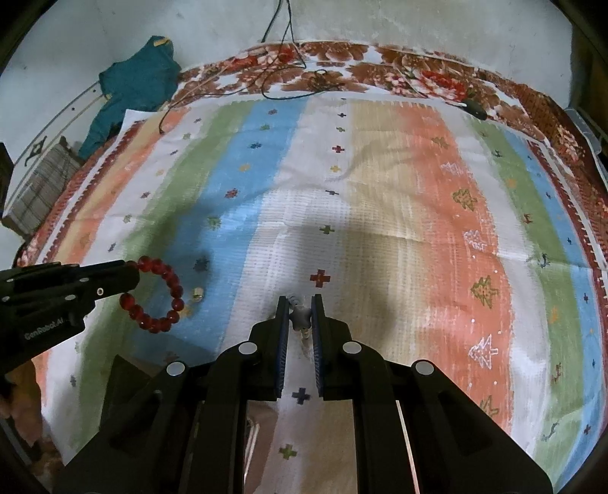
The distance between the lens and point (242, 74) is 59cm.
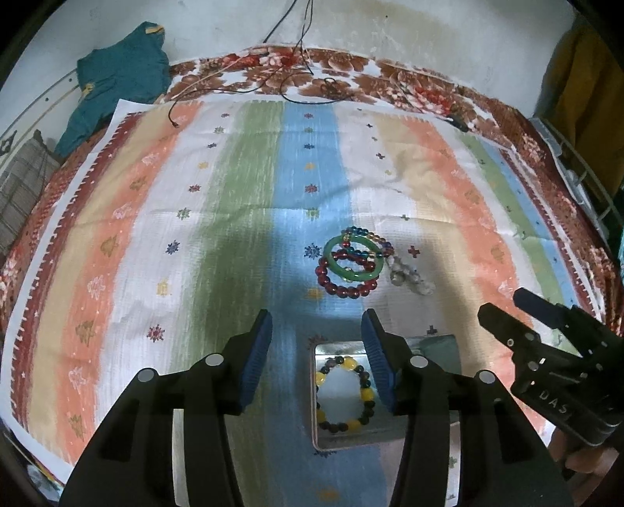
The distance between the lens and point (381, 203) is 36cm.
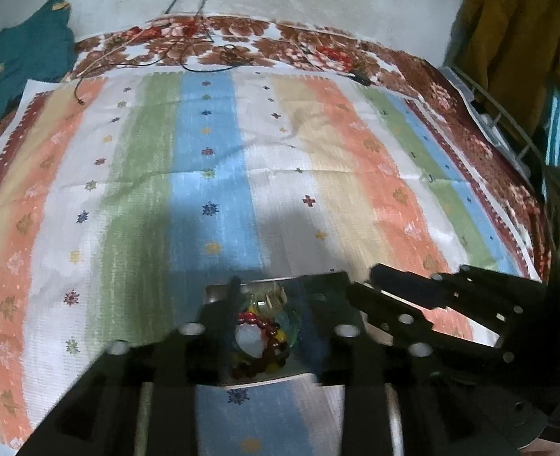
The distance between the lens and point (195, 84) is 48cm.
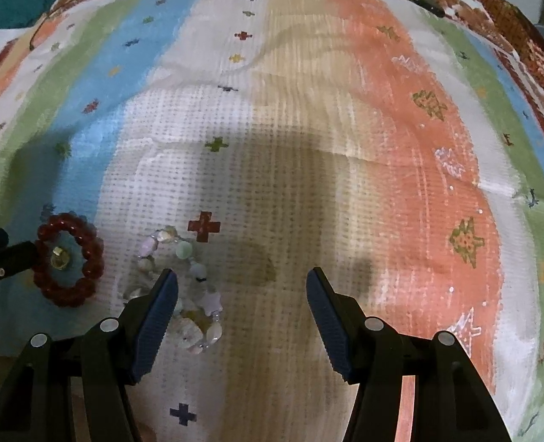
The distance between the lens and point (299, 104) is 19cm.
